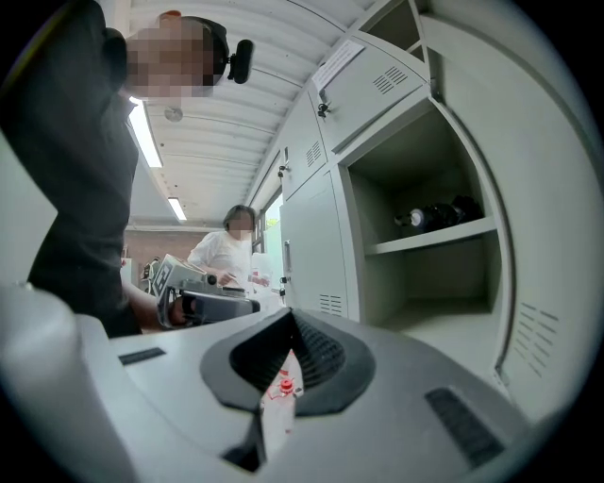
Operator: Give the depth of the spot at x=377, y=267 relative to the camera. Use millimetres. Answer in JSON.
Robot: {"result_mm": 335}
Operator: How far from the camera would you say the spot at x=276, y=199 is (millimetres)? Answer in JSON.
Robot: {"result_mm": 2836}
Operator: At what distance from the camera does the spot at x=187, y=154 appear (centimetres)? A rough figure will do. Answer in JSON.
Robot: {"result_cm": 164}
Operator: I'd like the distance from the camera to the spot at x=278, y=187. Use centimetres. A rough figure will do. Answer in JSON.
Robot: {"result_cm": 252}
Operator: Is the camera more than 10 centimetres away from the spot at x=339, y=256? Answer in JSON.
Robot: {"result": true}
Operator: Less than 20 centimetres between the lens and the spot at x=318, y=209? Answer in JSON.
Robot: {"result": false}
